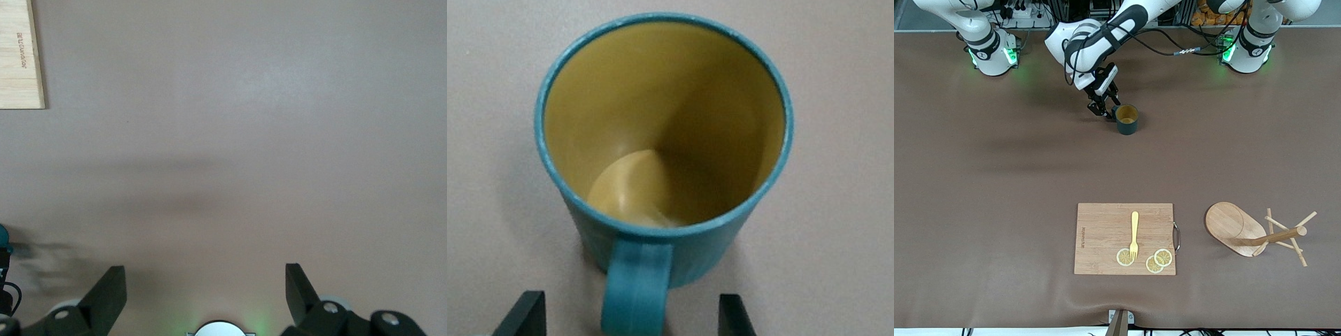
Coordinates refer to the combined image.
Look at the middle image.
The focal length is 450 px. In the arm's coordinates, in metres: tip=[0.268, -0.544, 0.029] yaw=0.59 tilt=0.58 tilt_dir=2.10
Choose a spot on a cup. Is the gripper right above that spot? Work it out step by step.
Cup: at (668, 109)
Where the gripper would land: (631, 328)
Gap right in the image: about 0.015 m
Gap up in the image: about 0.098 m
Image right, in the arm's axes = (cos(yaw), sin(yaw)) = (cos(0.59), sin(0.59)) = (0.831, 0.556)
Image up, in the arm's axes = (-sin(yaw), cos(yaw)) = (-0.556, 0.831)
Move = gap right * image right + gap up * image up = 0.015 * (0.831, 0.556) + 0.098 * (-0.556, 0.831) = (-0.042, 0.090) m
Target = tip + move = (0.268, -0.544) + (-0.042, 0.090) = (0.226, -0.454) m
Length of the move = sqrt((-0.042)^2 + 0.090^2) = 0.099 m
Lined up (within 0.02 m)? 0.099 >= 0.02, so no
